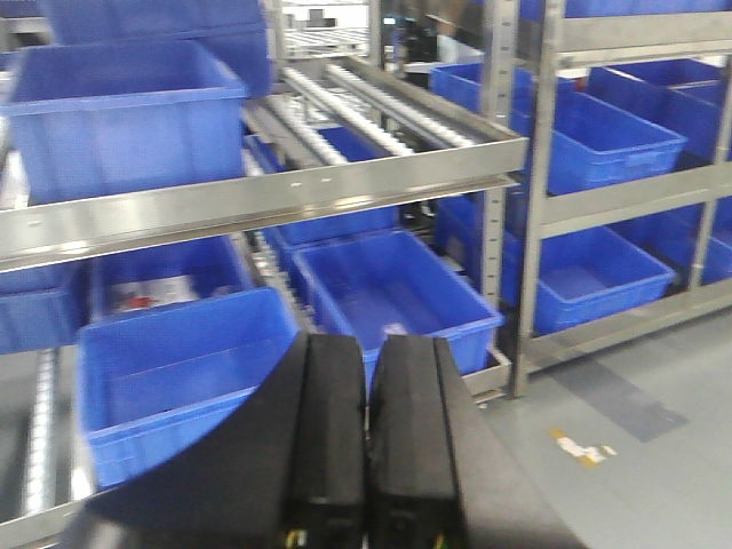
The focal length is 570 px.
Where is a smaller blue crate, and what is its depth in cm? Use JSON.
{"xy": [374, 286], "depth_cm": 160.0}
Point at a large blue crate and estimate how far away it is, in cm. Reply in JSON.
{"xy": [110, 119], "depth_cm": 87.7}
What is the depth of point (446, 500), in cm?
7.2
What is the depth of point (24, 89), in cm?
98.5
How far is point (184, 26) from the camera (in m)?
1.229
